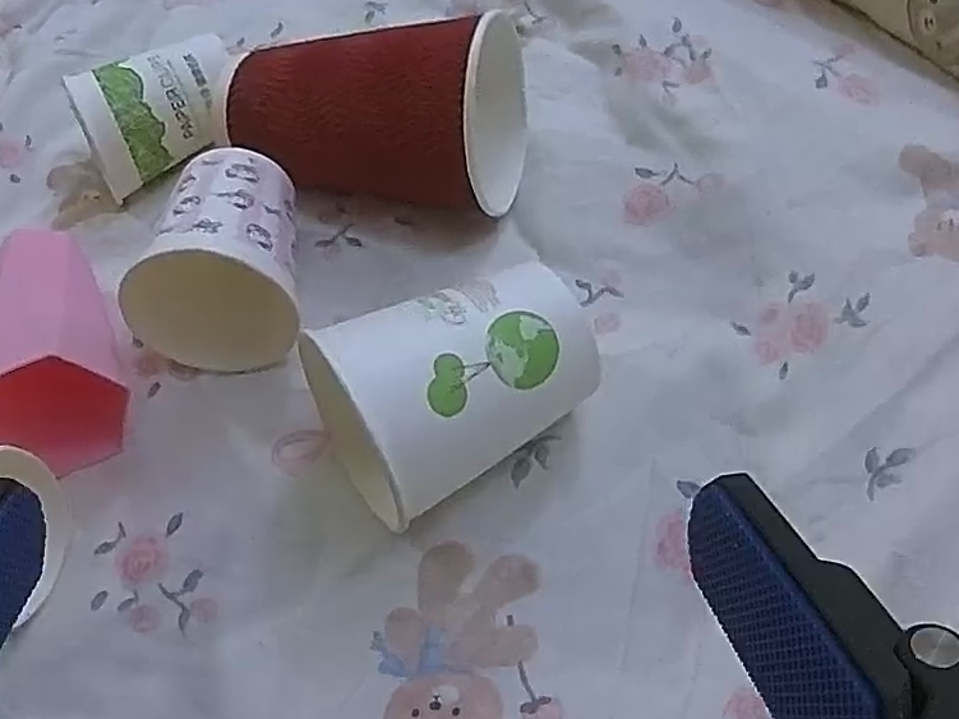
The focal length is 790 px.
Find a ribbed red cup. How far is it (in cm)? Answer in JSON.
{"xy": [414, 115], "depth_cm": 29.8}
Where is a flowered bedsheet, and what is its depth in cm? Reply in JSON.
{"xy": [847, 289], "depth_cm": 26.4}
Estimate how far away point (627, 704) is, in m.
0.20
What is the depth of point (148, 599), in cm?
26.1
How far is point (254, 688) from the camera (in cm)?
23.1
